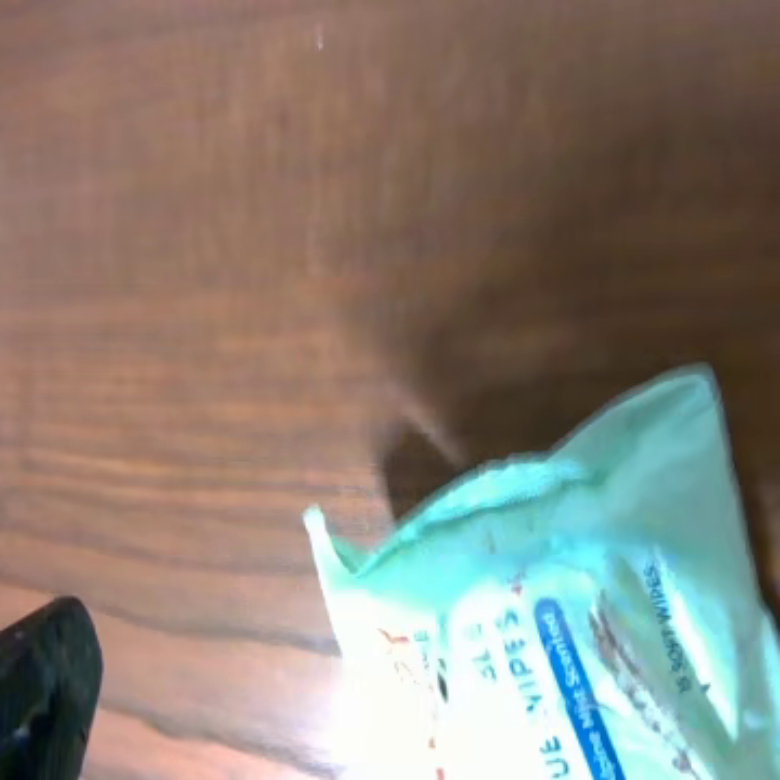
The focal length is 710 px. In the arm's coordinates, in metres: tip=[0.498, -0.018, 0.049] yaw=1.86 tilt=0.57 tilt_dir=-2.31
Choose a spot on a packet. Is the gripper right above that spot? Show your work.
Packet: at (553, 620)
Spot straight below the gripper: (471, 605)
Offset right in the image ≈ 0.014 m
Offset up in the image ≈ -0.002 m
Image right, in the arm's axes = (cos(yaw), sin(yaw)) = (cos(1.86), sin(1.86)) = (-0.285, 0.958)
Image up, in the arm's axes = (-sin(yaw), cos(yaw)) = (-0.958, -0.285)
Move = offset right × image right + offset up × image up = 0.014 × (-0.285, 0.958) + (-0.002) × (-0.958, -0.285) = (-0.002, 0.014) m
Goal = tip + move = (0.498, -0.018) + (-0.002, 0.014) = (0.496, -0.004) m
Length of the move = √((-0.002)² + 0.014²) = 0.014 m
Lined up (within 0.02 m)? 0.014 < 0.02, so yes
